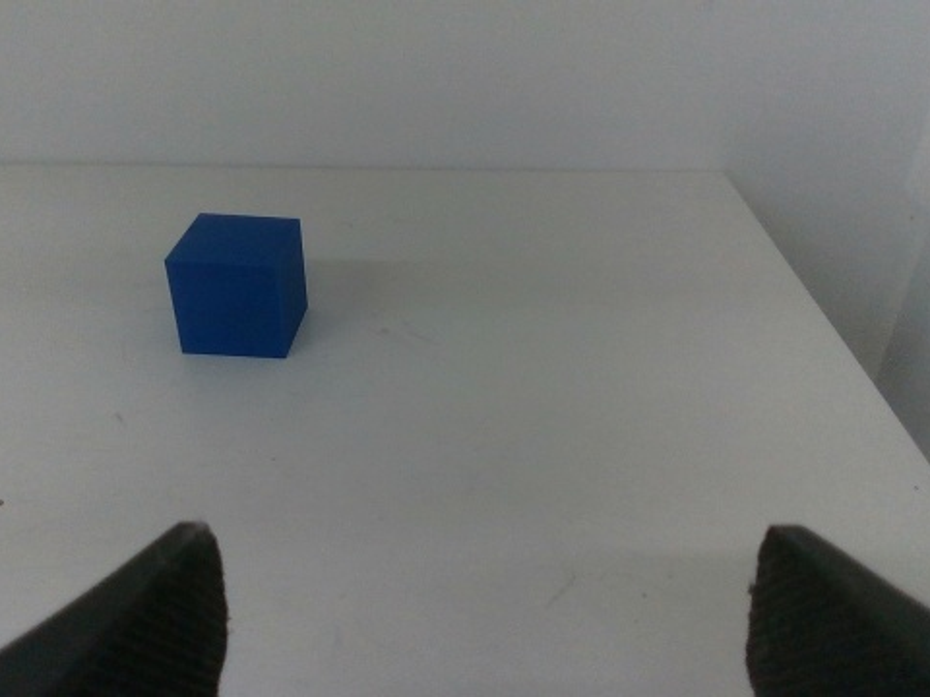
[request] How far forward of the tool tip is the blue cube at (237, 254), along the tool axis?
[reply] 29.3 cm or so.
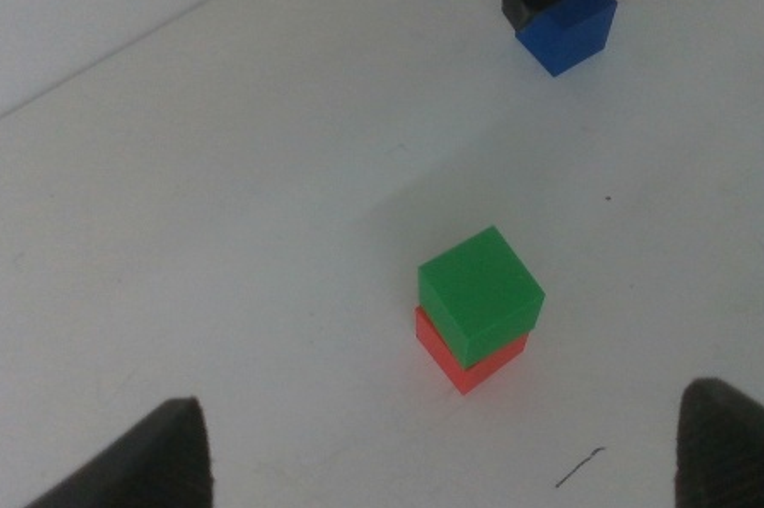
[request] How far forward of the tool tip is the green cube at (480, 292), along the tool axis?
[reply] 26.3 cm or so.
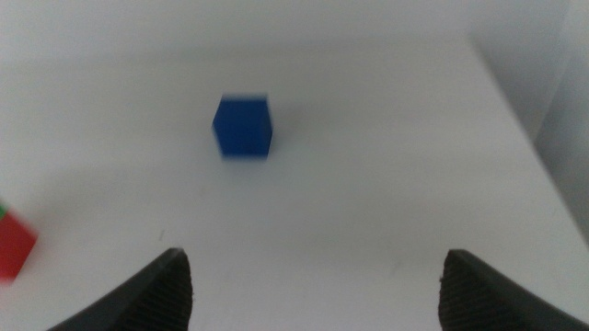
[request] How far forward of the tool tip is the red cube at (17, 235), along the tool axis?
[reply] 22.1 cm or so.
